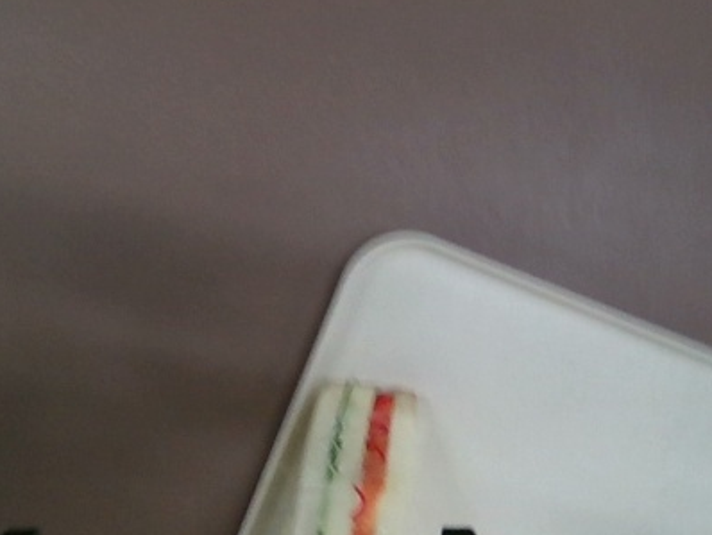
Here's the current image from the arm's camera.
distance camera pixel (147, 237)
Give it in mm. A rough figure will do. Number only. 354
Give me the depth of pixel (625, 151). Give it in mm. A rough figure will do. Number only. 345
how far apart pixel (489, 65) and pixel (635, 208)
Give it in mm. A rough figure will do. Number only. 102
Let me know the depth of pixel (444, 106). Give it in mm. A rough figure will do. Number only. 345
